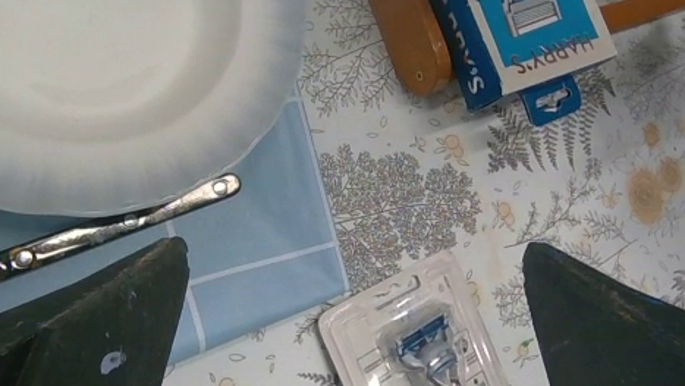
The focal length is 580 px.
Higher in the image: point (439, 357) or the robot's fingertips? the robot's fingertips
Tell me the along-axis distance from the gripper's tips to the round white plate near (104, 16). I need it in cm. 15.6
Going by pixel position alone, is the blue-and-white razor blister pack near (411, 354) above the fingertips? no
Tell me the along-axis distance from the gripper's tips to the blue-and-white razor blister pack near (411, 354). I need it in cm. 5.3
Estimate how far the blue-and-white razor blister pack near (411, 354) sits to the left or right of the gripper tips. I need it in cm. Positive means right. 3.0
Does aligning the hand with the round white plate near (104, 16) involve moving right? no
